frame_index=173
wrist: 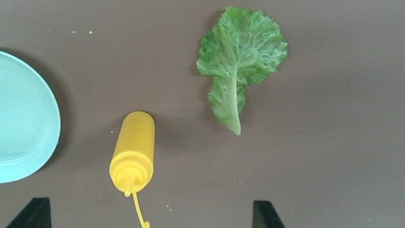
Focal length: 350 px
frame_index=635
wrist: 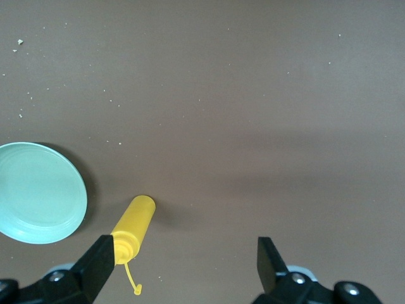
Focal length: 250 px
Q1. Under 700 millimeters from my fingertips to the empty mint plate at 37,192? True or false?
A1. true

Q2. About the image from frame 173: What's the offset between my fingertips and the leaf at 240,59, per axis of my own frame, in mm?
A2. right by 99 millimeters, up by 56 millimeters and forward by 311 millimeters

